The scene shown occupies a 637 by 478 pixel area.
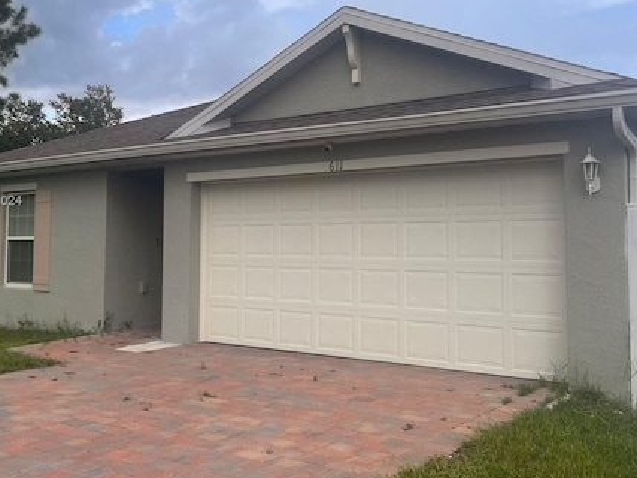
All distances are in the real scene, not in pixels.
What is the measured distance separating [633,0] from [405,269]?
24.1 feet

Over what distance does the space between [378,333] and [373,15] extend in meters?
3.88

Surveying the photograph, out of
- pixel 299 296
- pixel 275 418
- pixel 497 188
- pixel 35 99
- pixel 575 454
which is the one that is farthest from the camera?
pixel 35 99

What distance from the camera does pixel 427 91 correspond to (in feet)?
26.6

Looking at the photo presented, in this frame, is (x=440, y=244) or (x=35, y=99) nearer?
(x=440, y=244)

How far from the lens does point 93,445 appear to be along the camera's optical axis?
491 cm

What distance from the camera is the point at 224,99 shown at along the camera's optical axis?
30.3ft

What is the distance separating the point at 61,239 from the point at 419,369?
21.3ft

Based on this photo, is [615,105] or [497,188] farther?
[497,188]

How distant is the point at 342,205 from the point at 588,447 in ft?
13.9

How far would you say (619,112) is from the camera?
572cm

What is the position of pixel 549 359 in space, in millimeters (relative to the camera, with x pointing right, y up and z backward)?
(2262, -1170, -6668)

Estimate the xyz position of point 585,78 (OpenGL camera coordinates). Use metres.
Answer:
(2.66, 1.60, -6.64)

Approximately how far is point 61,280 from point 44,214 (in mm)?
1173

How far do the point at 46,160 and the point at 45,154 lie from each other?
3.35 feet

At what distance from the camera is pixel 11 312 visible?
1161 centimetres

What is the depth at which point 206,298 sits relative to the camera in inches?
367

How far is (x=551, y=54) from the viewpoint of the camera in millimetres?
7288

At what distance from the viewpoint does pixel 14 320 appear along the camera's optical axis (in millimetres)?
11544

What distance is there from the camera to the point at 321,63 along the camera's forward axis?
8945 millimetres

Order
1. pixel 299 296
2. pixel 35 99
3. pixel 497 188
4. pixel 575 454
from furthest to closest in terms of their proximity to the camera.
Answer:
pixel 35 99 > pixel 299 296 > pixel 497 188 > pixel 575 454

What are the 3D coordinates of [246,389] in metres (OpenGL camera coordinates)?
(-0.70, -1.46, -6.65)

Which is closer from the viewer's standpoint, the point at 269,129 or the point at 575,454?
the point at 575,454
